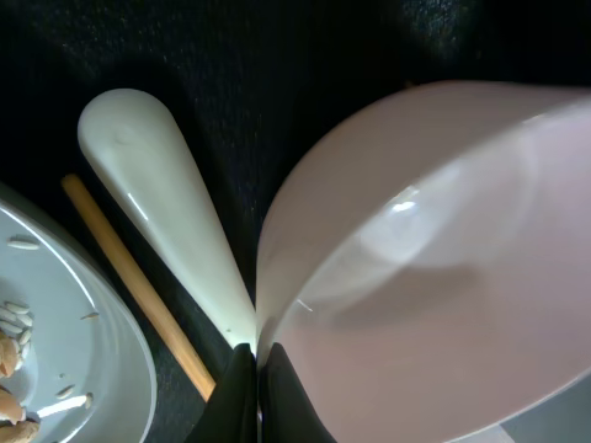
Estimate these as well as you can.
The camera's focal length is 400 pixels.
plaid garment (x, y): can't see any plaid garment
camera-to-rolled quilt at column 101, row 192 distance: rolled quilt not visible
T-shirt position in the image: not in view
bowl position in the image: column 459, row 246
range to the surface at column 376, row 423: 13.2cm
